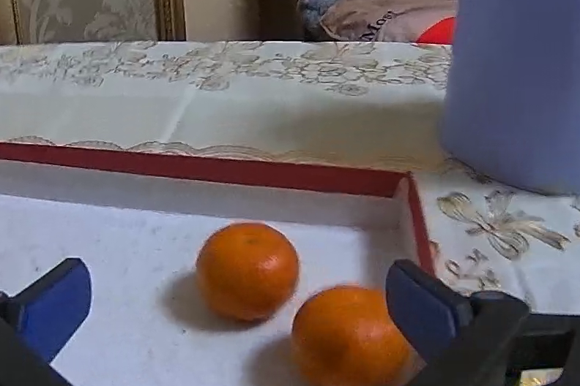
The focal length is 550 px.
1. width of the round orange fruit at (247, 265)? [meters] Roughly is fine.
0.04
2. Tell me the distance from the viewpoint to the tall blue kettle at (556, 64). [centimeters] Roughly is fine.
28
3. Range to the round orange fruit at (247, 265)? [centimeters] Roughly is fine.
21
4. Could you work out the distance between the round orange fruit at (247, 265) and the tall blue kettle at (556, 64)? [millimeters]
218
